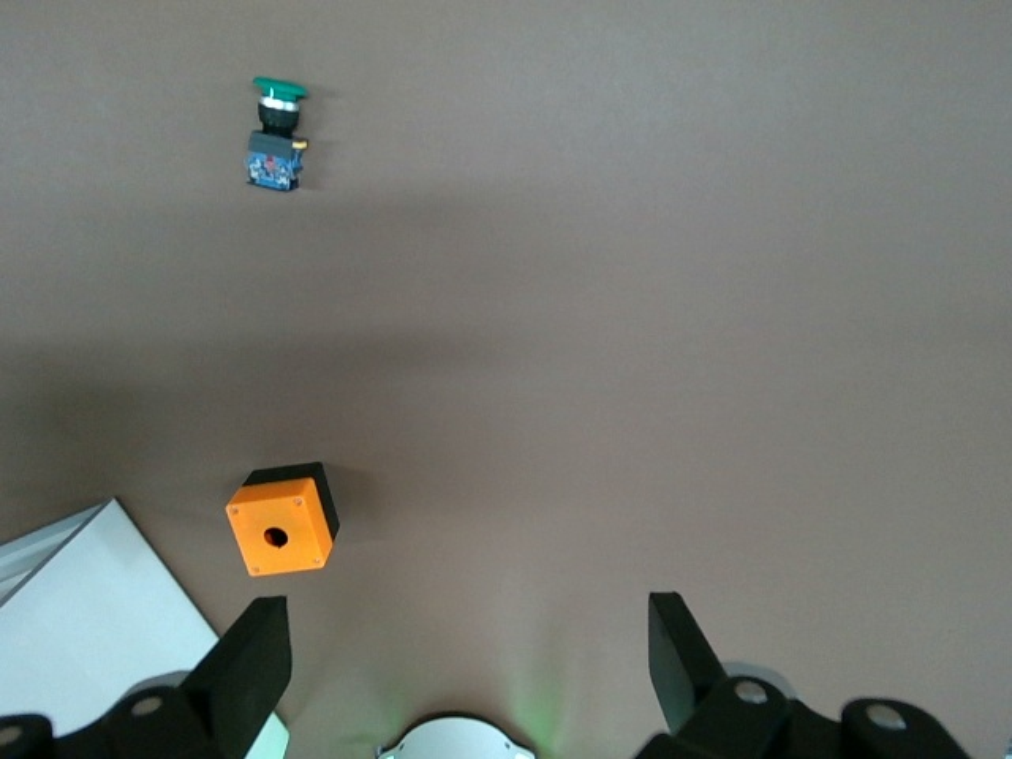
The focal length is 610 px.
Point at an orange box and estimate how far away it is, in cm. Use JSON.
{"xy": [282, 514], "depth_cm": 54.4}
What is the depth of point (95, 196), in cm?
50.3
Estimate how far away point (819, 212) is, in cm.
51.8
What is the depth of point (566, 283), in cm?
53.7
